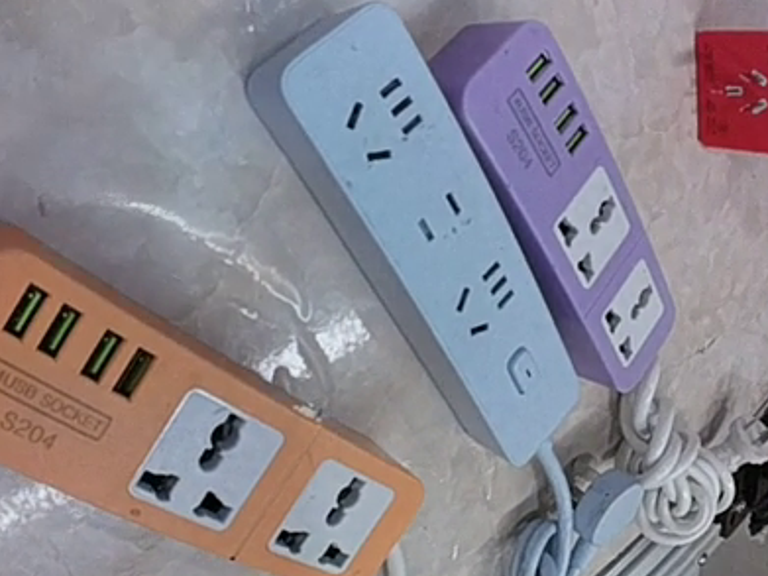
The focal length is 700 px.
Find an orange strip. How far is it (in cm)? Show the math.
Location: (165, 409)
Edge pixels: (113, 512), (211, 350)
Size in pixels = √((211 − 113)² + (512 − 350)²) = 189 px
Actual size ≈ 5.0 cm
Depth = focal length × actual size / size in pixels = 700 × 5.0 / 189 = 18.5 cm
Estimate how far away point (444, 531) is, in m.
0.280
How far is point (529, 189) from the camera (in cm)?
21.8
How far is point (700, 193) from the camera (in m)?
0.329
